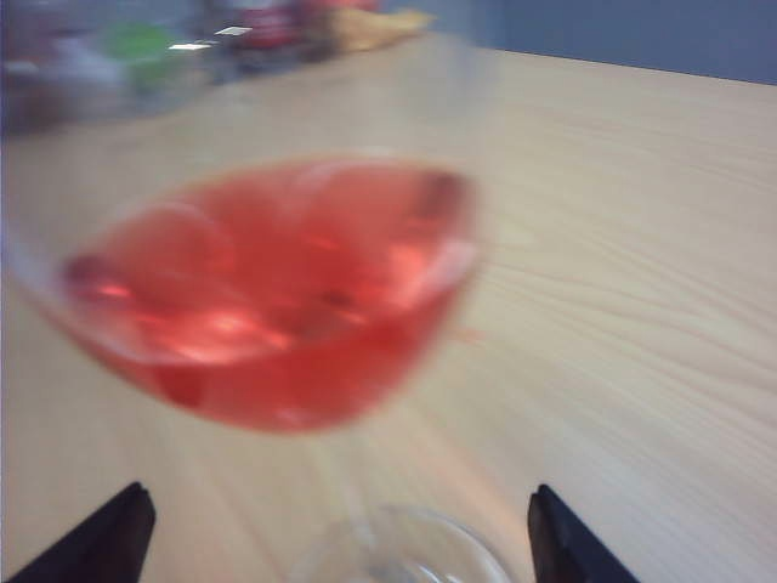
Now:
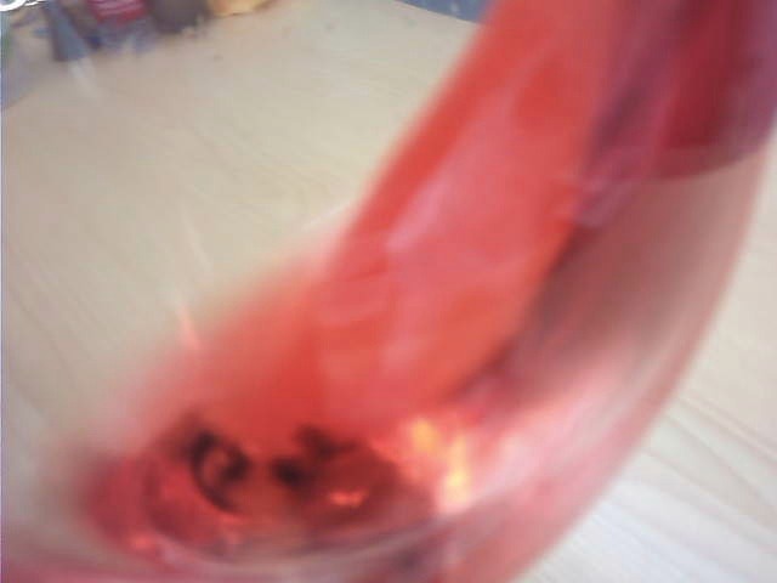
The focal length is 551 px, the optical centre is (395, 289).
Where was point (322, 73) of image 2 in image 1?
[435, 91]
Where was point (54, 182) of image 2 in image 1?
[198, 163]
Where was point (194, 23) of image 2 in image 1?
[324, 58]
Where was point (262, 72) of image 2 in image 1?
[382, 92]
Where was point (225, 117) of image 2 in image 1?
[345, 121]
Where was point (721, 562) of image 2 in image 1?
out of view
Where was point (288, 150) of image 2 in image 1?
[397, 142]
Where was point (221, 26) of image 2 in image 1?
[350, 62]
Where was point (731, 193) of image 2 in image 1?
out of view
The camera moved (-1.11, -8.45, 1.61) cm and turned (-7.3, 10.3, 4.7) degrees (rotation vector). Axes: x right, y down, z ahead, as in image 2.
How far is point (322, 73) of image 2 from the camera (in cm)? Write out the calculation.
Match in image 1: (435, 91)
Lens distortion: small
Without the rotation = (435, 91) rotated by (7.3, -10.3, -4.7) degrees = (315, 7)
Shift in y = 7 - 73 = -66 px
Pixels from centre = 7 - 289 = -282 px
Depth = (focal length × move down - pixels from centre × move ahead) / shift = (551 × (-8.45) - (-282) × 1.61) / (-66) = (-4655.95 - (-454.02)) / (-66) = -4201.93 / (-66) = 63.7 cm
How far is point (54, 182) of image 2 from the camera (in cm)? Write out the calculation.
Match in image 1: (198, 163)
Lens distortion: small
Without the rotation = (198, 163) rotated by (7.3, -10.3, -4.7) degrees = (52, 95)
Shift in y = 95 - 182 = -87 px
Pixels from centre = 95 - 289 = -194 px
Depth = (focal length × move down - pixels from centre × move ahead) / shift = (551 × (-8.45) - (-194) × 1.61) / (-87) = (-4655.95 - (-312.34)) / (-87) = -4343.61 / (-87) = 49.9 cm
